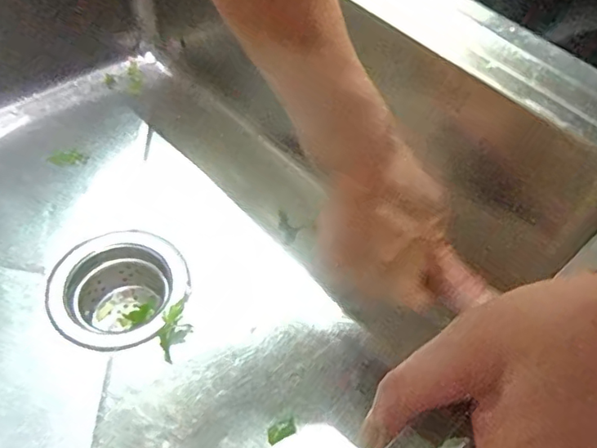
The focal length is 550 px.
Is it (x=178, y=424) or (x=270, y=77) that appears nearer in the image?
(x=270, y=77)

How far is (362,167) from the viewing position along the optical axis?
341mm

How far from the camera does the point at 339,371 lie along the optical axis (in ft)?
1.393

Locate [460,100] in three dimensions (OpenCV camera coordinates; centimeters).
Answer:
(12.0, -9.1, 41.2)

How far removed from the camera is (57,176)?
529mm

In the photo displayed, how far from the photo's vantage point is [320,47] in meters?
0.339

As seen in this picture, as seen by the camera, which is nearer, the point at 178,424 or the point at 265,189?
the point at 178,424

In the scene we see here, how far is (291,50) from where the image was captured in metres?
0.338

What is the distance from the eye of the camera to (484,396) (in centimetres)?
19.1

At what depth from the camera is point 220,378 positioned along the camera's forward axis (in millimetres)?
416

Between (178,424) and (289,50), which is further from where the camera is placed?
(178,424)

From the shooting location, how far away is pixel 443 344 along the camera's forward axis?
212 mm

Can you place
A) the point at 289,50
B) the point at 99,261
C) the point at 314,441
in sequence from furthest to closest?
the point at 99,261 > the point at 314,441 > the point at 289,50

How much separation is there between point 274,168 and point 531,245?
261 mm

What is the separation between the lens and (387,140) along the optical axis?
340 millimetres

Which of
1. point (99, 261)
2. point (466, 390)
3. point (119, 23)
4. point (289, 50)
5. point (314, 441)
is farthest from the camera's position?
point (119, 23)

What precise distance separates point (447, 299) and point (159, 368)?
8.58 inches

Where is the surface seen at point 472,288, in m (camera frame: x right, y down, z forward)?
(0.113, 0.042, 0.361)

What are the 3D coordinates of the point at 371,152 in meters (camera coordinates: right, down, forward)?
(0.045, -0.044, 0.340)

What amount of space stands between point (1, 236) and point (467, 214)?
1.285ft

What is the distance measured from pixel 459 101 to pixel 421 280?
14.3 cm

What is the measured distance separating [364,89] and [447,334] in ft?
0.589
